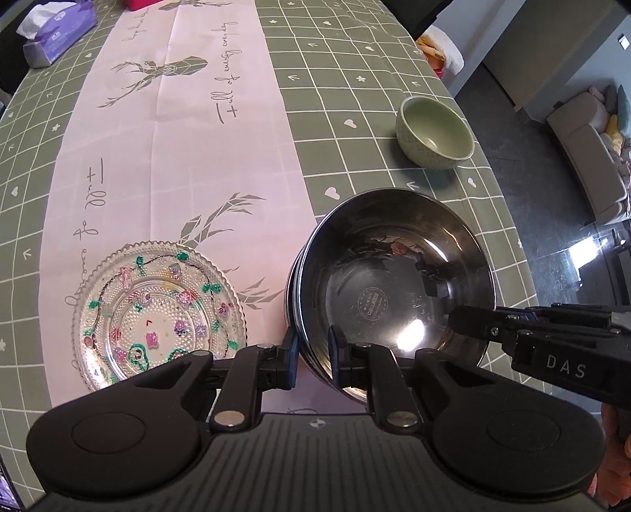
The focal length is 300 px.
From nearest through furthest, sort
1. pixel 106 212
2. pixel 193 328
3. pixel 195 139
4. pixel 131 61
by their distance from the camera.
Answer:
pixel 193 328, pixel 106 212, pixel 195 139, pixel 131 61

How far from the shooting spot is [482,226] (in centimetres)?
32.0

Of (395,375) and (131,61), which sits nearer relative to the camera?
(395,375)

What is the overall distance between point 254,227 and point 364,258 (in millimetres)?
120

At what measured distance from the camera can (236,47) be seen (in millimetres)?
342

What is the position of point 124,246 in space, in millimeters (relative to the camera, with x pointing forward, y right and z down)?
(209, -161, -14)

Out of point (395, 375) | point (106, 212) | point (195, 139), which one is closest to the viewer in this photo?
point (395, 375)

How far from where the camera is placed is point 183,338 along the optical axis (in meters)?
0.206

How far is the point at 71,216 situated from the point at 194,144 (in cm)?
15.8

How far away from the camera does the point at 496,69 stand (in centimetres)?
181.0

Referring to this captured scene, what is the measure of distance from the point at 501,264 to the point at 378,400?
1.055 feet

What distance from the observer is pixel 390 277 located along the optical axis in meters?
0.194

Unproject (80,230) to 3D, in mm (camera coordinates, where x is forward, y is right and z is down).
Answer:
(225, -239, -33)

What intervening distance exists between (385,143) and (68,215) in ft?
1.220

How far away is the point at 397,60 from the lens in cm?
39.8

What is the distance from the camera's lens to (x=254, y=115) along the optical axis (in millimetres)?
303

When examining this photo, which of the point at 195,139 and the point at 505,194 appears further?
the point at 505,194

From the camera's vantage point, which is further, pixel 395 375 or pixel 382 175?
pixel 382 175

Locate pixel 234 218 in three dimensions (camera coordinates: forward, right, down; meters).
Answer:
(0.261, -0.075, -0.040)

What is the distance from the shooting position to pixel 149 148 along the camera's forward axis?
0.266m

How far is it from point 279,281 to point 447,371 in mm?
185

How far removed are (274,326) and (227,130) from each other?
0.703 feet

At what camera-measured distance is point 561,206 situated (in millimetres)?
1537
